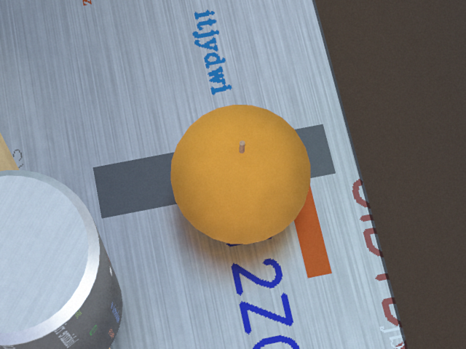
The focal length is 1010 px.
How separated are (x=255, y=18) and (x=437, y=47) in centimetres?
30.7

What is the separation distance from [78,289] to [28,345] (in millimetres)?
31

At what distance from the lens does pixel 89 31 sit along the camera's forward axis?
0.56 metres

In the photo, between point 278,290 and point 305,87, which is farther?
point 305,87

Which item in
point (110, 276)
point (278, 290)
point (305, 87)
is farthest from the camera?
point (305, 87)

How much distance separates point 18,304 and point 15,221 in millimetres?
35

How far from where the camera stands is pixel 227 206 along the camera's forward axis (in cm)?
47.1

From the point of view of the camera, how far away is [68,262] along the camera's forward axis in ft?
1.33

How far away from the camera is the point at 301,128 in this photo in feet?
1.79

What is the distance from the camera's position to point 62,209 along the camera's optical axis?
0.41 meters

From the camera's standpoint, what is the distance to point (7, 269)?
40.3 cm

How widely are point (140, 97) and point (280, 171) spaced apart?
4.49 inches

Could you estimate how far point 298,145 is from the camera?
1.595 feet

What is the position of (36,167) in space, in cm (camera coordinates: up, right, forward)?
(0.4, -10.5, 53.6)

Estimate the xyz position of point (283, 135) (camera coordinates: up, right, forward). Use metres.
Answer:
(0.019, 0.024, 0.481)

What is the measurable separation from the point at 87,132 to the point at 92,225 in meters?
0.14

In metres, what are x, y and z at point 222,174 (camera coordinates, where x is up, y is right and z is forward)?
(0.000, -0.005, 0.469)

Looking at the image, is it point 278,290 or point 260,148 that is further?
point 278,290

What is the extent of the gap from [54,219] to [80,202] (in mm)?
13

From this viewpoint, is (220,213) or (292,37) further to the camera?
(292,37)

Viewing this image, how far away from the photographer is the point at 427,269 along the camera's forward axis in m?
1.00

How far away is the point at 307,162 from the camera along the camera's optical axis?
19.31 inches

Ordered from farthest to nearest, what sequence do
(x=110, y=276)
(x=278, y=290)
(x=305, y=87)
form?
(x=305, y=87) → (x=278, y=290) → (x=110, y=276)
